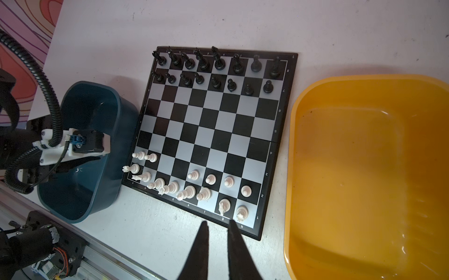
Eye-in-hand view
the board seen at (211, 121) offset from gripper (L/R): Left: 0.5 cm
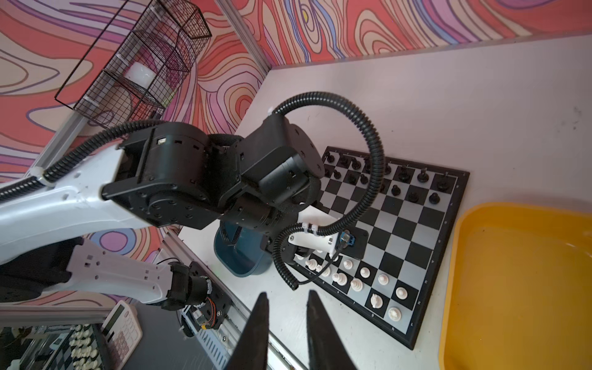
the empty yellow tray seen at (512, 288) offset from gripper (L/R): Right: 31.7 cm
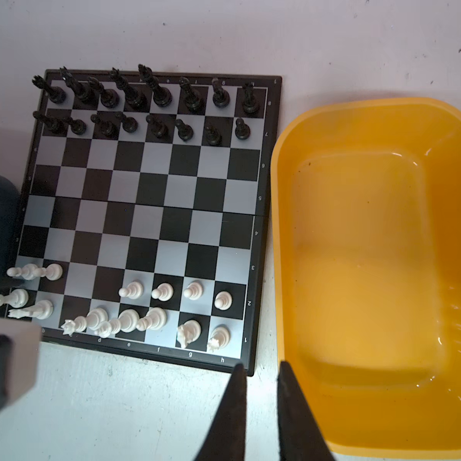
the empty yellow tray seen at (382, 239) offset from gripper (L/R): Right: 12.6 cm
